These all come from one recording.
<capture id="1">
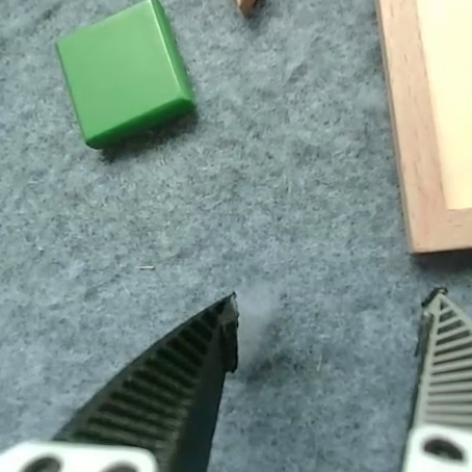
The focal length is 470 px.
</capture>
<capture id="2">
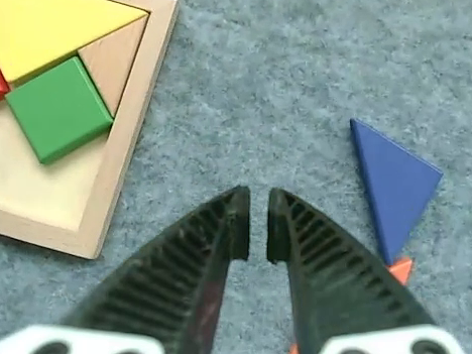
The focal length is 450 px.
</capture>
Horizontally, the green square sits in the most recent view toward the left.
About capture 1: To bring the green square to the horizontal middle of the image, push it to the right.
